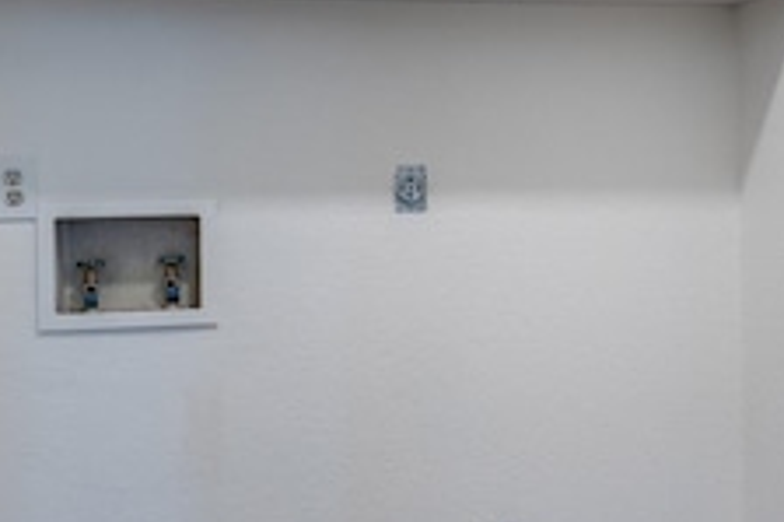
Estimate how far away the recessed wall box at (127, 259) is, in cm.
194.7
